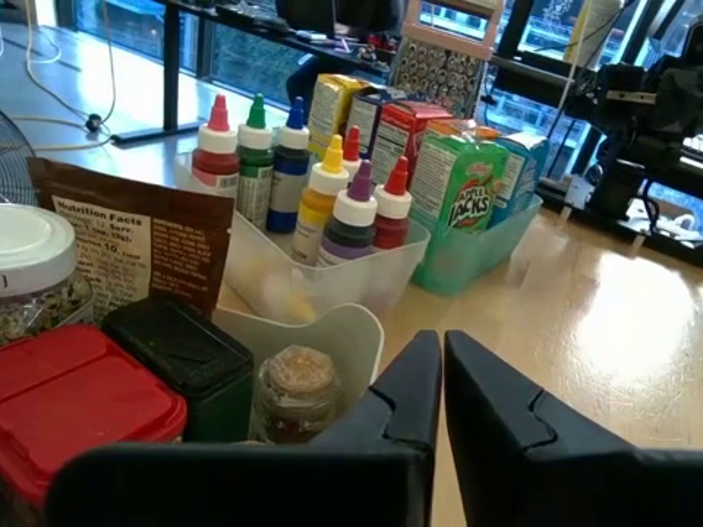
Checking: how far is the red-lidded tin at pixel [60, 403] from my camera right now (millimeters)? 152 millimeters
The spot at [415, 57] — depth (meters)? 0.577 meters
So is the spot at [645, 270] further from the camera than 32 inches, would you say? no
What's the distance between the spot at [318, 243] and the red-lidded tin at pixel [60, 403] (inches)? 8.7 inches
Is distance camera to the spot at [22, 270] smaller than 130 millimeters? no
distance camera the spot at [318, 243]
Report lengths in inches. 14.0 inches
